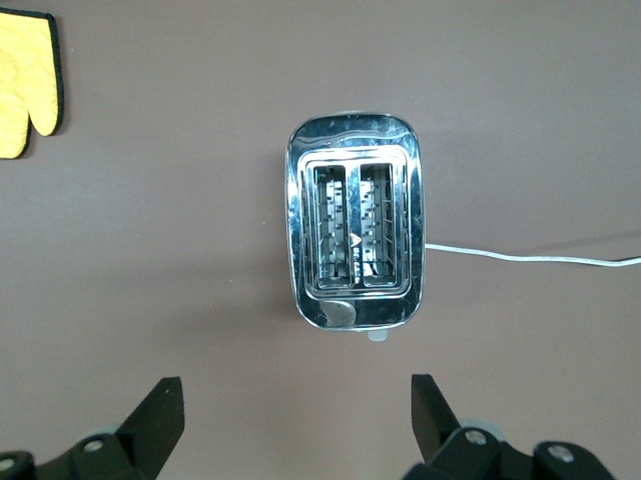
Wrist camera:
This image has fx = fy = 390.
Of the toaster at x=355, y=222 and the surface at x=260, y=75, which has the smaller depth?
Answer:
toaster at x=355, y=222
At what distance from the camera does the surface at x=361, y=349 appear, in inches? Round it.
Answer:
25
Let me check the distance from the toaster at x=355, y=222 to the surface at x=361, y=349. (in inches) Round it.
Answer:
11
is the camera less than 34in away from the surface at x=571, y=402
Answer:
Yes
